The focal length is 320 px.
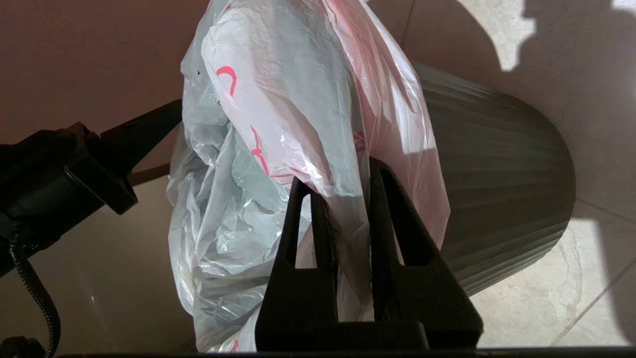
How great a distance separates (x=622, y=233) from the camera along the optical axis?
297 millimetres

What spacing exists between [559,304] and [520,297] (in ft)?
0.124

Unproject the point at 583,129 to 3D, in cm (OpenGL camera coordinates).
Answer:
(24.6, 4.8, -29.0)

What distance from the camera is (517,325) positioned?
1.282ft

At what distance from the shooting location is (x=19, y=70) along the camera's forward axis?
367mm

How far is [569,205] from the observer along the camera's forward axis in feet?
0.982

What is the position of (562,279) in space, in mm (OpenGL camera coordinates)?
(268, -108, -342)

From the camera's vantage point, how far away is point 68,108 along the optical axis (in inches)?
16.49

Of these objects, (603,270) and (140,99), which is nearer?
(603,270)

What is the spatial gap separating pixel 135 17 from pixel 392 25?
347 millimetres

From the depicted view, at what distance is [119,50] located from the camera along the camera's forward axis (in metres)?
0.436

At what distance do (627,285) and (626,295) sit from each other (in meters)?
0.012

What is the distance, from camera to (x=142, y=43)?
454 millimetres

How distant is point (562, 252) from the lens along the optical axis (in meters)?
0.334

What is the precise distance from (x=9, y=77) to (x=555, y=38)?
0.576m

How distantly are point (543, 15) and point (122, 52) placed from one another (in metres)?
0.503

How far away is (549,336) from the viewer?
1.221 ft

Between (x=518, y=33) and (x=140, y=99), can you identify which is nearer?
(x=518, y=33)

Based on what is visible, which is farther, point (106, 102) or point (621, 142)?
point (106, 102)

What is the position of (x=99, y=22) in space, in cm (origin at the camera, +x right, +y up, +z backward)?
(-28.2, 20.3, -40.4)

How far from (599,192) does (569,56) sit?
0.430 ft
